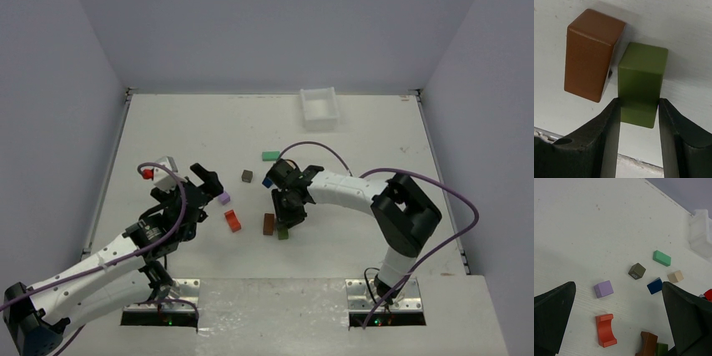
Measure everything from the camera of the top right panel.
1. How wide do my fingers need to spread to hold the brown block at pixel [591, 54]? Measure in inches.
1.2 in
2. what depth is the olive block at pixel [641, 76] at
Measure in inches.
5.1 in
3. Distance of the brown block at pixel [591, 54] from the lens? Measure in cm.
13.0 cm
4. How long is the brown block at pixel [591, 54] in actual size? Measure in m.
0.065 m
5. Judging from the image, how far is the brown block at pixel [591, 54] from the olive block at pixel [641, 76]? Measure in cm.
3.5 cm
